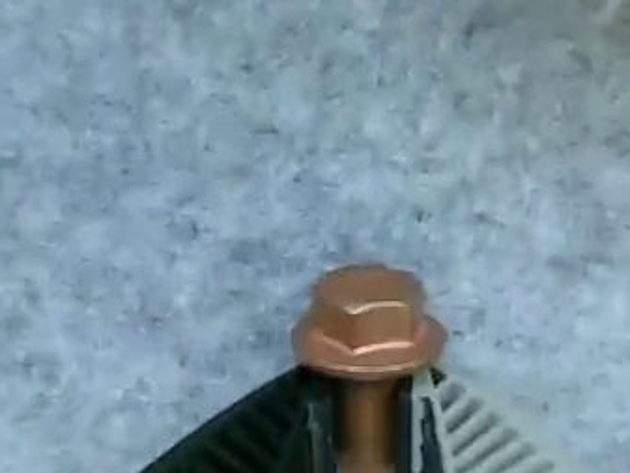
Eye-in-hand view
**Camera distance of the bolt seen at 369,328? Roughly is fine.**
11 cm

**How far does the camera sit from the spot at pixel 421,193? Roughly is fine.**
11 cm

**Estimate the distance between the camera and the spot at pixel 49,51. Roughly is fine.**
11 cm

